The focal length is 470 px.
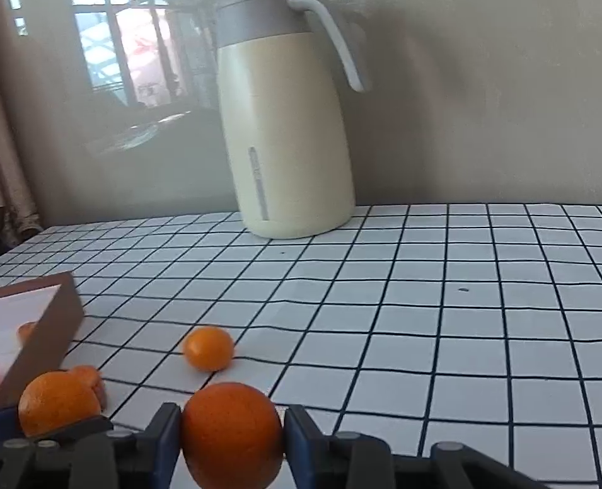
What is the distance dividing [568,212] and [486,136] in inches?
5.24

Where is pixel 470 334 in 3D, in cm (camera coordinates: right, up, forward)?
(11.6, -5.7, 29.9)

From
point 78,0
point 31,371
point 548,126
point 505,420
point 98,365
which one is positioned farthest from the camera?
point 78,0

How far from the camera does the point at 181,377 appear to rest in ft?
0.982

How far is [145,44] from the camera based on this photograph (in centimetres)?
61.7

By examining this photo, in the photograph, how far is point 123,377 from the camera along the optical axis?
308 mm

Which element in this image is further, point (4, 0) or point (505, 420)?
point (4, 0)

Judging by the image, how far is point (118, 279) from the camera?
481mm

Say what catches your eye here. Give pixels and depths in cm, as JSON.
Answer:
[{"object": "smoother orange fruit", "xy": [232, 440], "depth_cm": 11.4}]

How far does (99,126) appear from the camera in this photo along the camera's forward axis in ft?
2.279

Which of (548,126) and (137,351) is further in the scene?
(548,126)

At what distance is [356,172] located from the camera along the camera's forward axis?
23.54 inches

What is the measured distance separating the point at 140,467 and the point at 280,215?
1.363 ft

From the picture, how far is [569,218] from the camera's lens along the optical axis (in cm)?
45.2

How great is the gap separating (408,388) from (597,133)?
0.431m

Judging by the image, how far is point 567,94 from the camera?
0.475 metres

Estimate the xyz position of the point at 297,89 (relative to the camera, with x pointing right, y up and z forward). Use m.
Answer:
(-0.001, 0.157, 0.457)

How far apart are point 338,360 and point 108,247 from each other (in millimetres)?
408
